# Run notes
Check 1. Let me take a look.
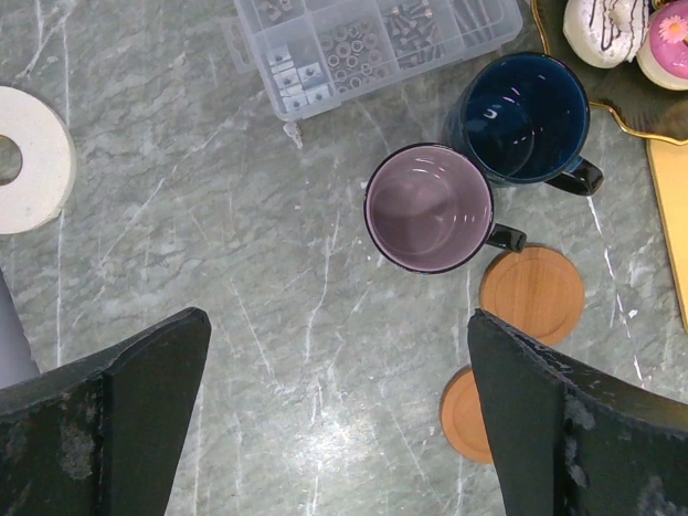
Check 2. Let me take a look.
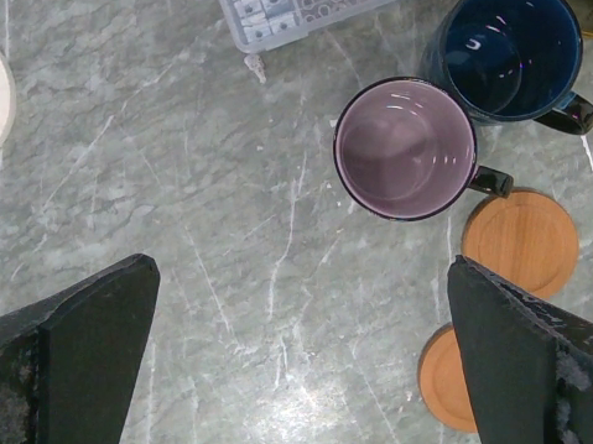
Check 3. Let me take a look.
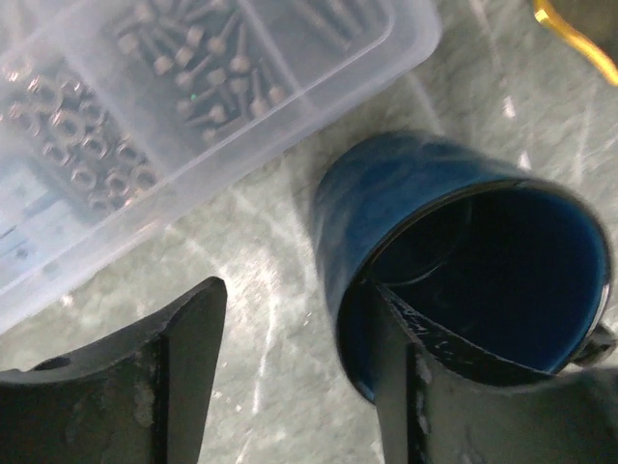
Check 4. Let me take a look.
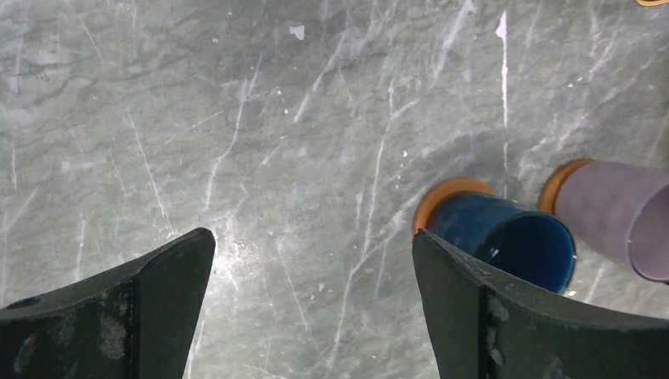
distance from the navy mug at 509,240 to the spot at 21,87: 403 millimeters
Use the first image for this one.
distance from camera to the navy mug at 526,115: 391 millimeters
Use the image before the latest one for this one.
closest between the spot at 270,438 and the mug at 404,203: the mug at 404,203
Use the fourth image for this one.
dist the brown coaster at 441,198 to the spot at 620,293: 273 millimeters
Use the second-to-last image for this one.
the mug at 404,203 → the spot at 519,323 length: 83 millimeters
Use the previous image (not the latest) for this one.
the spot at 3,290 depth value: 156 millimeters
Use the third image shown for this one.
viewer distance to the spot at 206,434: 249 millimeters
